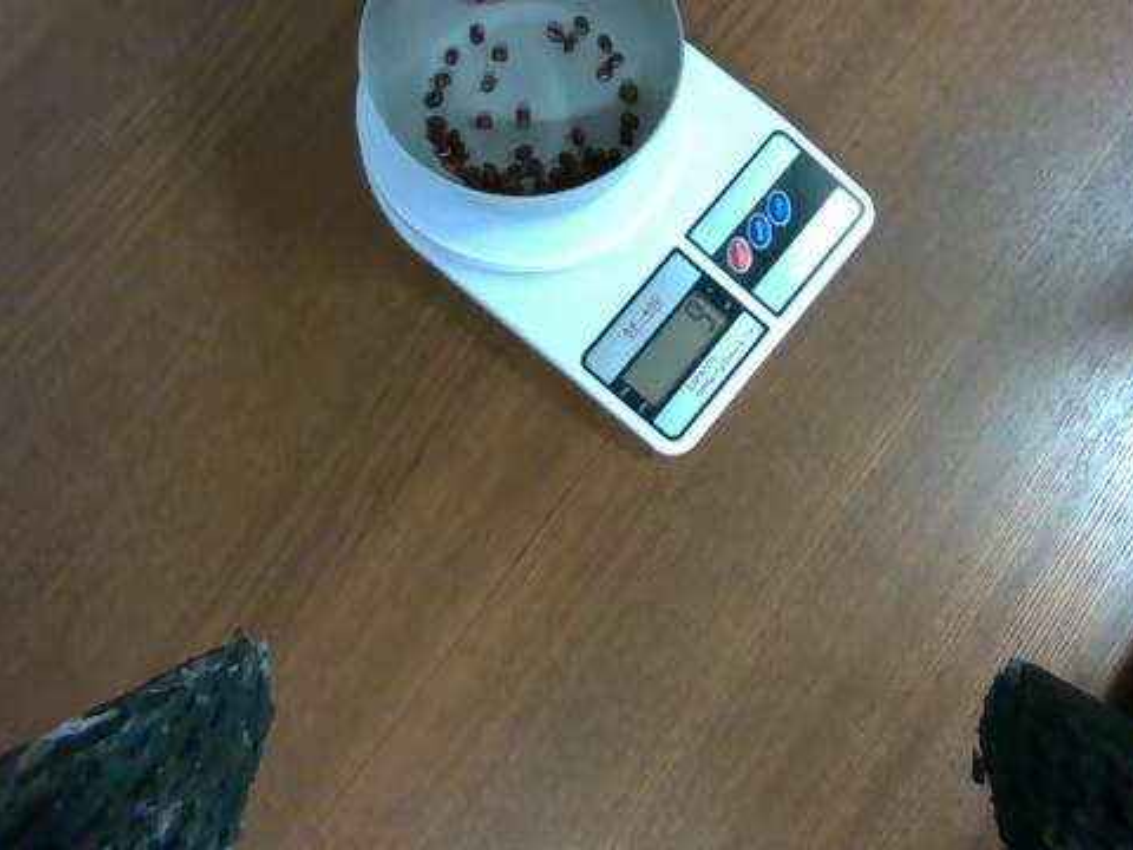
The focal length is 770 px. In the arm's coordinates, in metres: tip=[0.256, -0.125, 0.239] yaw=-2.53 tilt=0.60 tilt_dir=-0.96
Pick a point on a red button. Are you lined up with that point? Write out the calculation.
Red button: pixel (739, 251)
Going straight down, the gripper lands at: (633, 582)
Offset right in the image ≈ 0.046 m
Offset up in the image ≈ 0.147 m
Image right, in the arm's axes = (cos(yaw), sin(yaw)) = (cos(-2.53), sin(-2.53)) = (-0.819, -0.574)
Image up, in the arm's axes = (-sin(yaw), cos(yaw)) = (0.574, -0.819)
Move = offset right × image right + offset up × image up = 0.046 × (-0.819, -0.574) + 0.147 × (0.574, -0.819) = (0.047, -0.147) m
Goal = tip + move = (0.256, -0.125) + (0.047, -0.147) = (0.303, -0.272) m
Length of the move = √(0.047² + (-0.147)²) = 0.154 m
Lined up (within 0.02 m)? 0.154 ≥ 0.02, so no
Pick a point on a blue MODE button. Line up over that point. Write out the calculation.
Blue MODE button: pixel (782, 208)
Going straight down, the gripper lands at: (633, 582)
Offset right in the image ≈ 0.065 m
Offset up in the image ≈ 0.168 m
Image right, in the arm's axes = (cos(yaw), sin(yaw)) = (cos(-2.53), sin(-2.53)) = (-0.819, -0.574)
Image up, in the arm's axes = (-sin(yaw), cos(yaw)) = (0.574, -0.819)
Move = offset right × image right + offset up × image up = 0.065 × (-0.819, -0.574) + 0.168 × (0.574, -0.819) = (0.043, -0.175) m
Goal = tip + move = (0.256, -0.125) + (0.043, -0.175) = (0.299, -0.300) m
Length of the move = √(0.043² + (-0.175)²) = 0.180 m
Already lined up (within 0.02 m)? 0.180 ≥ 0.02, so no
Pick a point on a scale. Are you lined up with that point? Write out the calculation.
Scale: pixel (655, 284)
Going straight down, the gripper lands at: (633, 582)
Offset right in the image ≈ 0.008 m
Offset up in the image ≈ 0.130 m
Image right, in the arm's axes = (cos(yaw), sin(yaw)) = (cos(-2.53), sin(-2.53)) = (-0.819, -0.574)
Image up, in the arm's axes = (-sin(yaw), cos(yaw)) = (0.574, -0.819)
Move = offset right × image right + offset up × image up = 0.008 × (-0.819, -0.574) + 0.130 × (0.574, -0.819) = (0.068, -0.111) m
Goal = tip + move = (0.256, -0.125) + (0.068, -0.111) = (0.324, -0.236) m
Length of the move = √(0.068² + (-0.111)²) = 0.130 m
Lined up (within 0.02 m)? 0.130 ≥ 0.02, so no
